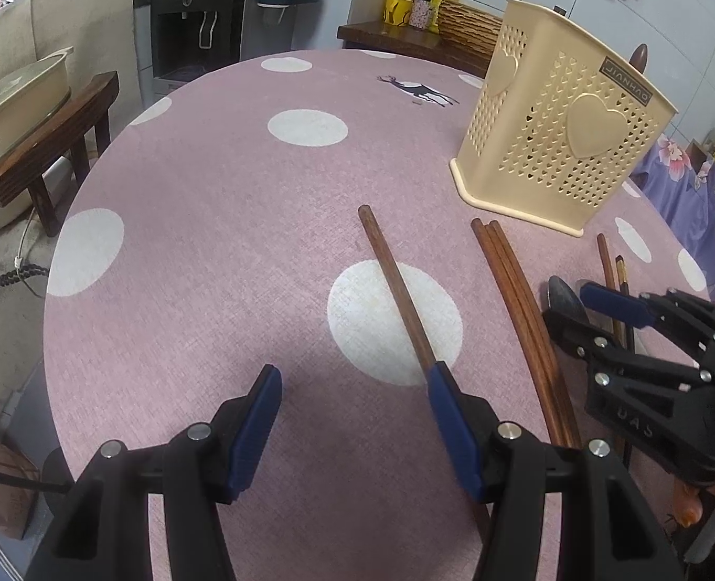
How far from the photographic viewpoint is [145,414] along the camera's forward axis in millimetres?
108

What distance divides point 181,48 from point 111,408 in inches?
36.17

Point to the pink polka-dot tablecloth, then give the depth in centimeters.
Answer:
(228,207), 18.1 centimeters

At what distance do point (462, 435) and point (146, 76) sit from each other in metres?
1.079

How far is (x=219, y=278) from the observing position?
15.3cm

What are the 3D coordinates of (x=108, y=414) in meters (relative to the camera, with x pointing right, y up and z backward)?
(-0.109, -0.055, -0.102)

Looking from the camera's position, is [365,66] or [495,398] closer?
[495,398]

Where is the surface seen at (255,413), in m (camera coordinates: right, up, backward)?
(-0.031, -0.038, -0.089)

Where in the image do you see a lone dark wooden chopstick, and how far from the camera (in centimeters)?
(393, 286), 16.8 centimeters

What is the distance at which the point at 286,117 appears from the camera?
25.7cm

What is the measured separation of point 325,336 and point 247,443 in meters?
0.072

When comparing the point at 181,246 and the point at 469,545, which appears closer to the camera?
the point at 469,545

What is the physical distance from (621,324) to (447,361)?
0.157m

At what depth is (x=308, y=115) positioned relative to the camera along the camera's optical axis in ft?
0.869

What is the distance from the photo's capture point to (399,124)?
0.283 meters

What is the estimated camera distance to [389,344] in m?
0.150

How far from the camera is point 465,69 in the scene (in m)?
0.601

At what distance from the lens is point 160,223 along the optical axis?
0.165m
